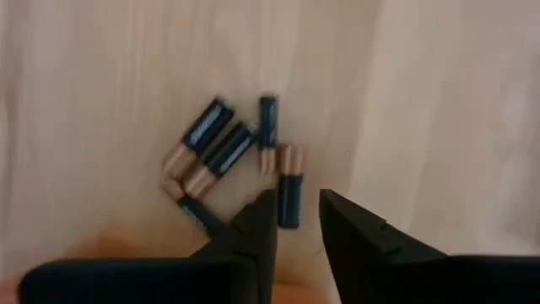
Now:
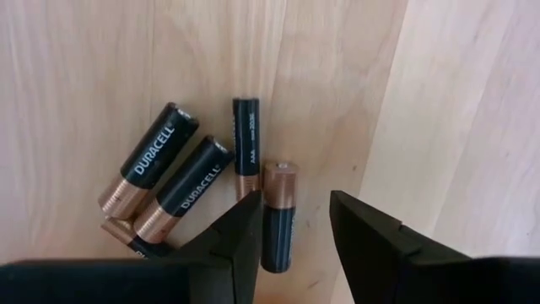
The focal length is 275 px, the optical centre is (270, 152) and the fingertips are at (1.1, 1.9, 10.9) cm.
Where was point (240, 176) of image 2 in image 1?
[262, 152]
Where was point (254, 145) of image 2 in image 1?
[273, 129]
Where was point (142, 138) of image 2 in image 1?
[196, 119]
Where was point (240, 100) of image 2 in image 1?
[264, 98]
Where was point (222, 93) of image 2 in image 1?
[251, 94]
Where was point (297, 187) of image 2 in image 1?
[306, 160]
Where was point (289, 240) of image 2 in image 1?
[299, 201]
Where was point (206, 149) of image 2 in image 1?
[240, 129]
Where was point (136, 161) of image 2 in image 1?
[191, 134]
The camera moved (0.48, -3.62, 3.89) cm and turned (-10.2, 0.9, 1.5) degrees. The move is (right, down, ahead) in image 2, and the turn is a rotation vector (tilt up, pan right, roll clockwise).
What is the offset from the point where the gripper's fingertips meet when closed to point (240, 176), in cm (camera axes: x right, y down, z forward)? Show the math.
Match in image 1: (262, 152)
Lens distortion: small
Corrected for the turn = (262, 152) rotated by (10.2, -0.9, -1.5) degrees = (257, 103)
Parallax in y = 103 - 176 = -73 px
Pixels from centre = 103 - 152 = -49 px
Depth = (focal length · move down - pixels from centre · move ahead) / parallax = (275 · (-3.62) - (-49) · 3.89) / (-73) = (-995.5 - (-190.61)) / (-73) = -804.89 / (-73) = 11.0 cm
Right of the camera = (x - centre x) · depth / focal length = (240 - 270) · 11.0 / 275 = -1.2 cm
Down from the camera = (y - centre y) · depth / focal length = (176 - 152) · 11.0 / 275 = 1.0 cm
From the fingertips = (right, down, depth) - fingertips = (-1.2, 1.0, 11.0) - (1.1, 1.9, 10.9) = (-2.3, -0.9, 0.1) cm
Between the fingers? maybe
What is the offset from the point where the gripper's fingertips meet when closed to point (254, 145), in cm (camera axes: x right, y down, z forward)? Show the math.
Match in image 1: (273, 129)
Lens distortion: small
Corrected for the turn = (273, 129) rotated by (10.2, -0.9, -1.5) degrees = (267, 78)
Parallax in y = 78 - 145 = -67 px
Pixels from centre = 78 - 152 = -74 px
Depth = (focal length · move down - pixels from centre · move ahead) / parallax = (275 · (-3.62) - (-74) · 3.89) / (-67) = (-995.5 - (-287.86)) / (-67) = -707.64 / (-67) = 10.6 cm
Right of the camera = (x - centre x) · depth / focal length = (254 - 270) · 10.6 / 275 = -0.6 cm
Down from the camera = (y - centre y) · depth / focal length = (145 - 152) · 10.6 / 275 = -0.3 cm
From the fingertips = (right, down, depth) - fingertips = (-0.6, -0.3, 10.6) - (1.1, 1.9, 10.9) = (-1.7, -2.2, -0.3) cm
Between the fingers? no
